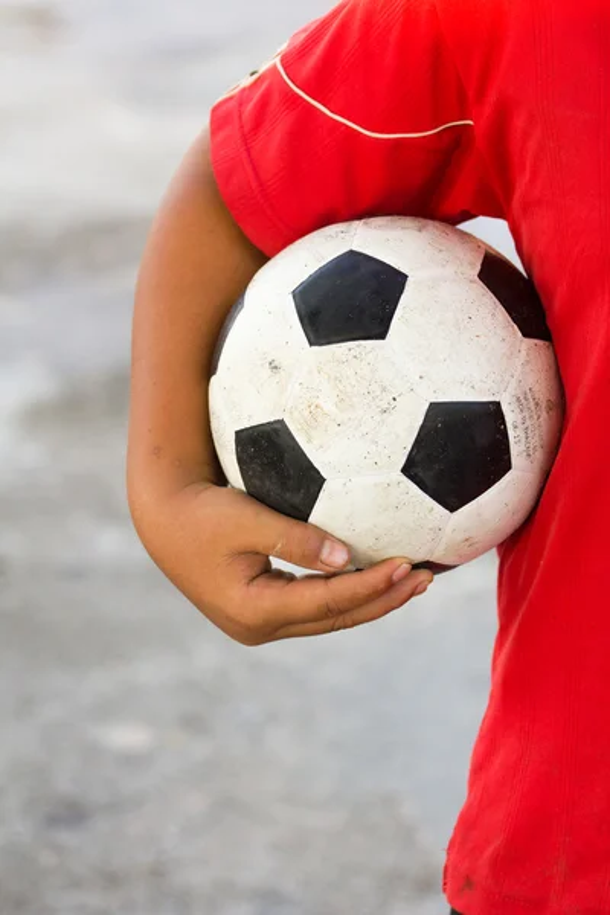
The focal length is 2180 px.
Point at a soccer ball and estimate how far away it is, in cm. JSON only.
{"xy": [391, 391], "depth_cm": 131.8}
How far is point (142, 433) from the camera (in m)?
1.421
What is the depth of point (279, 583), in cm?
131.6
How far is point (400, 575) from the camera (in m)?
1.303
